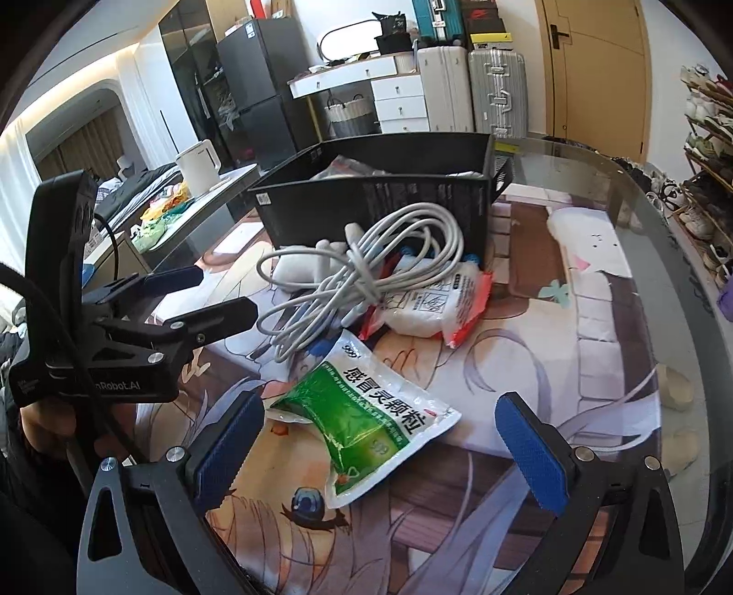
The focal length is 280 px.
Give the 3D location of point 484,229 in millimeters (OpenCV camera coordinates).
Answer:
(59, -51, 149)

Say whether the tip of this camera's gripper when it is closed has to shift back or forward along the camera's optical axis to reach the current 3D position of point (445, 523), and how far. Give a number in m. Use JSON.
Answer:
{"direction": "back", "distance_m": 0.035}

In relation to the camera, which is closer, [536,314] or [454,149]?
[536,314]

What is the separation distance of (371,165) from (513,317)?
20.5 cm

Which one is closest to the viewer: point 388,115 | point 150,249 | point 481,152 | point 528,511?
point 528,511

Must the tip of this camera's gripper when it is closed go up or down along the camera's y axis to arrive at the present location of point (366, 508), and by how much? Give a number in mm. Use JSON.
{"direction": "down", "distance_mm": 49}

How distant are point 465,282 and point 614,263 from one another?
0.488 feet

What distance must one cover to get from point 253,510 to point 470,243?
0.193 metres

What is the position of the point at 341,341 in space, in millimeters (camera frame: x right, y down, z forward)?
(-23, 14, 165)

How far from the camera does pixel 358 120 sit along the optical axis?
65.92 inches

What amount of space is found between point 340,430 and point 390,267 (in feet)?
0.346

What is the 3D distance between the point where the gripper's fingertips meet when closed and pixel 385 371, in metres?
0.016

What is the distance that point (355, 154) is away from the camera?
9.93 inches

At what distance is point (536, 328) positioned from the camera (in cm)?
14.9

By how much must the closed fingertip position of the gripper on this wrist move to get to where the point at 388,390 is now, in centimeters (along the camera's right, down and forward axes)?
(0.3, -0.1, 0.5)

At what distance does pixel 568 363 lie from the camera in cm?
13.0

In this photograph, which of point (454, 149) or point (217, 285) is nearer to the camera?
point (454, 149)

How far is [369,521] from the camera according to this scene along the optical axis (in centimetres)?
10.0

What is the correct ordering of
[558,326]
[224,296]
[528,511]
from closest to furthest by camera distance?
[528,511] < [558,326] < [224,296]

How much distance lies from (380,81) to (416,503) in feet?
6.782

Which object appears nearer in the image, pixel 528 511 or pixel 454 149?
pixel 528 511

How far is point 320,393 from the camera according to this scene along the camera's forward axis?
5.13 inches

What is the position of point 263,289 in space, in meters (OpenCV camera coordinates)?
(-0.097, -0.023, 0.220)

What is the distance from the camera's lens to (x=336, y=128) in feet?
5.797

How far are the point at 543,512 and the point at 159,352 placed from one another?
6.86 inches

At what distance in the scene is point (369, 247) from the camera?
0.473ft

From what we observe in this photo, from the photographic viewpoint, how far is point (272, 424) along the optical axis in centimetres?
14.0
